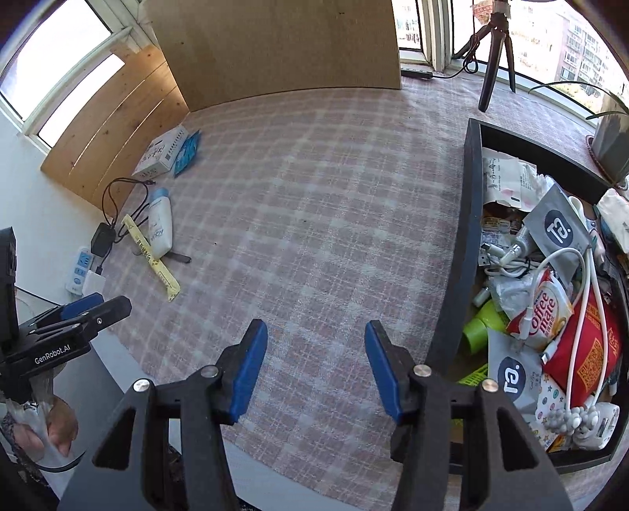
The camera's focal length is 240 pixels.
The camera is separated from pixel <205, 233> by 12.0 inches.
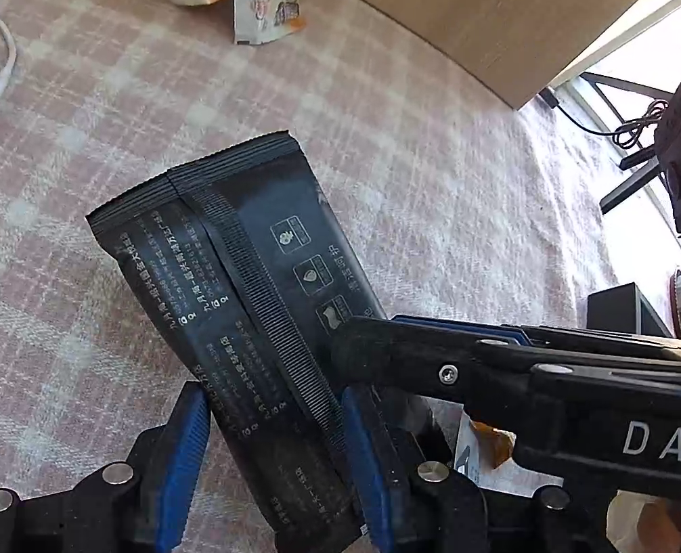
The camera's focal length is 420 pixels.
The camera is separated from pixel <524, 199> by 11.3 inches.
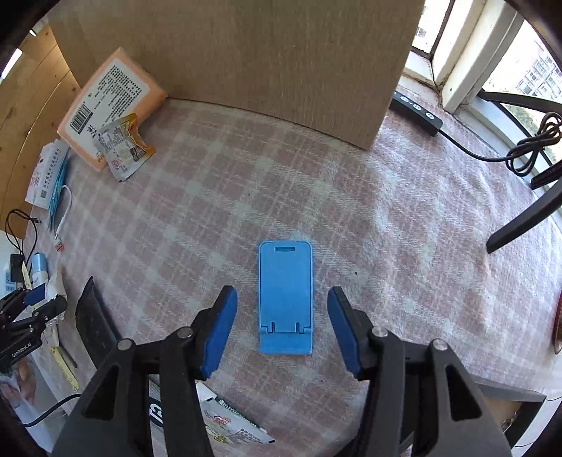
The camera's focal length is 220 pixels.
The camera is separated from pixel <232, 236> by 6.0 inches.
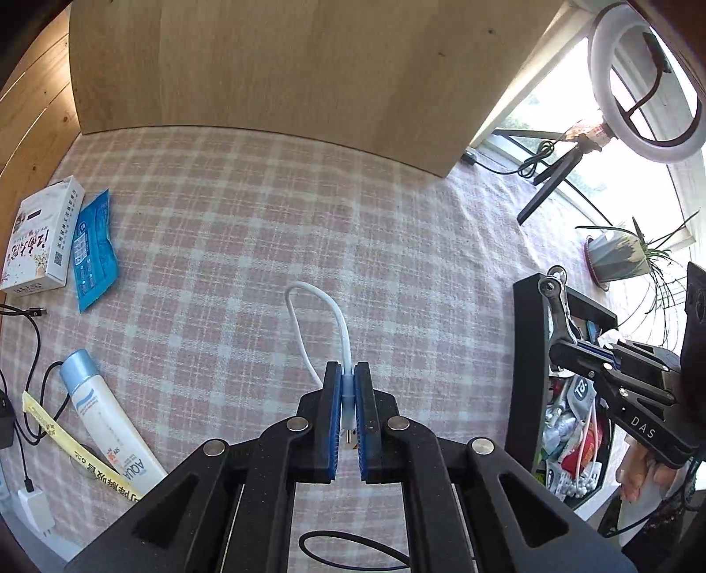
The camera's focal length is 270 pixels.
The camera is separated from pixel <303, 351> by 8.4 inches.
